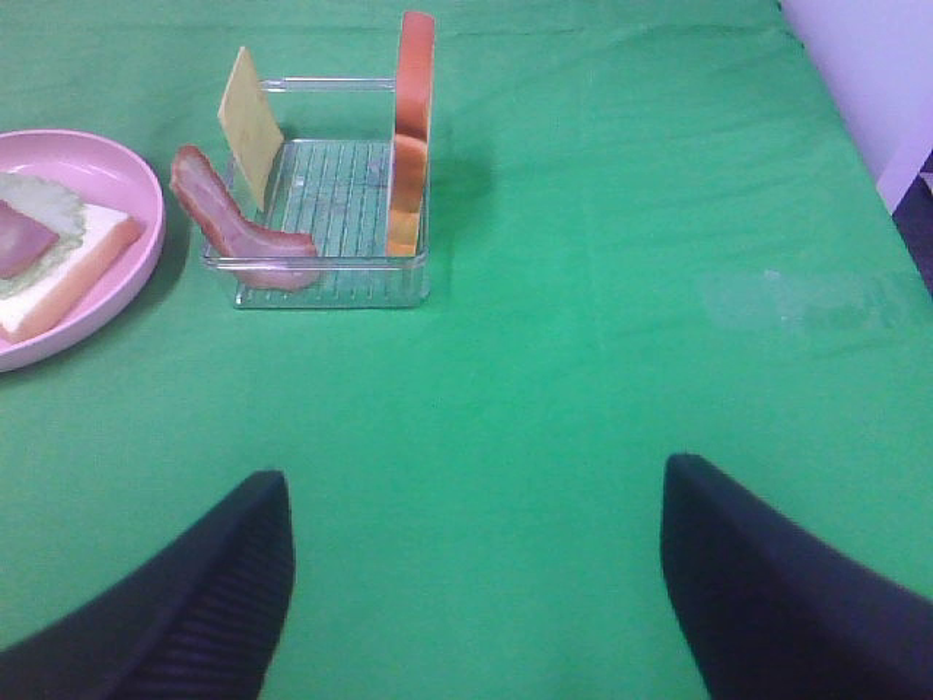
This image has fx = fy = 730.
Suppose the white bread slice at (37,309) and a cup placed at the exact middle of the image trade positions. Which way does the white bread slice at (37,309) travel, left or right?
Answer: right
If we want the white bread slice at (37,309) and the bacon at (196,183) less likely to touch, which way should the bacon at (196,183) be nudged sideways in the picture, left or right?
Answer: right
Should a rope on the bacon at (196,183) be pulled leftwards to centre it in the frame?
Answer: no
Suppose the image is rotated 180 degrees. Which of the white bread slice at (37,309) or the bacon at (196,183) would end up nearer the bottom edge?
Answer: the bacon
